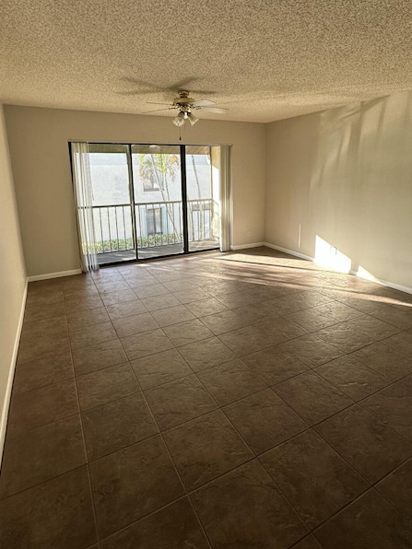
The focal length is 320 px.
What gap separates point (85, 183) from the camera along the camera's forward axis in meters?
4.61

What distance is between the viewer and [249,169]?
5.76 m

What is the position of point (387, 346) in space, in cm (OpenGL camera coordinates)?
(158, -60, -282)

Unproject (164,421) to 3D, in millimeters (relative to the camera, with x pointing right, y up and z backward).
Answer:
(-254, -892, -2153)

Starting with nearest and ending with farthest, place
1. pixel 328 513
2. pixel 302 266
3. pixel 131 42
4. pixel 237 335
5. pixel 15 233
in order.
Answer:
pixel 328 513 < pixel 131 42 < pixel 237 335 < pixel 15 233 < pixel 302 266

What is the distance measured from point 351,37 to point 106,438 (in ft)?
9.87

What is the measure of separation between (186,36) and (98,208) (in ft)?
13.2

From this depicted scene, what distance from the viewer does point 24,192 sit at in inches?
169

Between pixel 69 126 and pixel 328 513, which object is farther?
pixel 69 126

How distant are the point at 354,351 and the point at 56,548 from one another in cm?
231

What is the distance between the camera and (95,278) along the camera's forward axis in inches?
187

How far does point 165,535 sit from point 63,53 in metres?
2.98

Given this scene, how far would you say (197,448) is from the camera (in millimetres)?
1963

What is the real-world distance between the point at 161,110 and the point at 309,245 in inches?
125

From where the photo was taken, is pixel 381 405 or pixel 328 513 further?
pixel 381 405

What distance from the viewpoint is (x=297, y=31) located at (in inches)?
72.4

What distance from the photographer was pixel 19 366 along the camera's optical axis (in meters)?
2.76

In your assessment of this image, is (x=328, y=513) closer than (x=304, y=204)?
Yes

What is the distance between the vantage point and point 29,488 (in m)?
1.78

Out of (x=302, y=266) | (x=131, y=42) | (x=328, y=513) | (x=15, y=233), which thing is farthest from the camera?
(x=302, y=266)

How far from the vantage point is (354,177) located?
4169mm

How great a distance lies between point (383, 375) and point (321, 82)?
2745 millimetres

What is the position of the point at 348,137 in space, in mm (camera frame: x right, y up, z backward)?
(1999, 1928, -4125)
